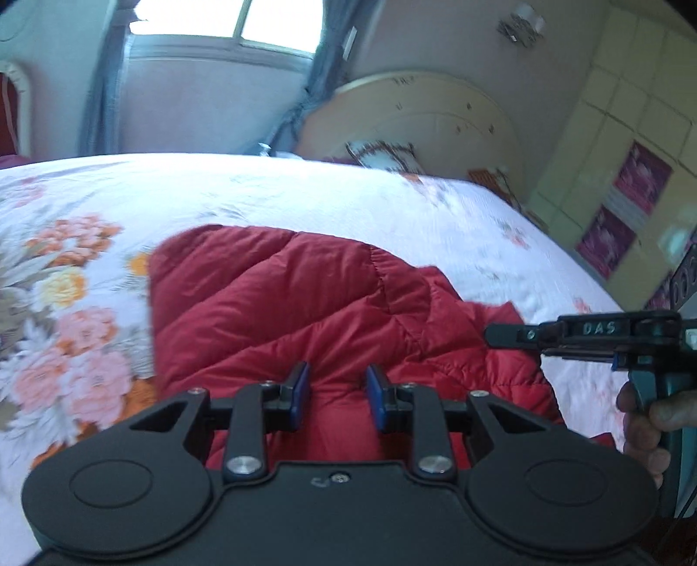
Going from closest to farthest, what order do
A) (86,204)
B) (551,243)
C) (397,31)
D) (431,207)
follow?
(86,204) → (431,207) → (551,243) → (397,31)

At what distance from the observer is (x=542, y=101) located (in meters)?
1.62

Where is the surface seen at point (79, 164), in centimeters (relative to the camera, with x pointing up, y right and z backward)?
(20.8, -41.1, -35.3)

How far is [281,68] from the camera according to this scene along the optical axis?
42.64 inches

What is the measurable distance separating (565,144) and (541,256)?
2.21 m

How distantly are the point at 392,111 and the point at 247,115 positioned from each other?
672 millimetres

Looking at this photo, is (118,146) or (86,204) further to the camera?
(118,146)

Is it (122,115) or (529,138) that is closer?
(122,115)

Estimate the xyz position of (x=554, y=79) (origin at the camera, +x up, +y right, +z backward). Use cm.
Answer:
(152.1, 149.8, -150.1)

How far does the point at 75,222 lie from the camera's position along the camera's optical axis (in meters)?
0.27

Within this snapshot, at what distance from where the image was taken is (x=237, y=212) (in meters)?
0.36

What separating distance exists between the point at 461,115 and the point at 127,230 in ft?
5.79

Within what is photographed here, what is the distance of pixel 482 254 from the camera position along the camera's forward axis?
1.569ft

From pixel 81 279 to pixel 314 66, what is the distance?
126.2 cm

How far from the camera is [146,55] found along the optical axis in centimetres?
79.3

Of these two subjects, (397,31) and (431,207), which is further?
(397,31)

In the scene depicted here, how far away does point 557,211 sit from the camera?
82.03 inches

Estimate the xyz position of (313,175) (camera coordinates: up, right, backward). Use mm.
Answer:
(206, -45, -524)

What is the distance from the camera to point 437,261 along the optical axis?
1.351 feet

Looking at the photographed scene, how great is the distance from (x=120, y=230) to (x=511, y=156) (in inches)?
90.17

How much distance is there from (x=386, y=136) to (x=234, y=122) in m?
0.72

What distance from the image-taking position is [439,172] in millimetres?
1717

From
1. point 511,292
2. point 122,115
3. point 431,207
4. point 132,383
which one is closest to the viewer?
point 132,383
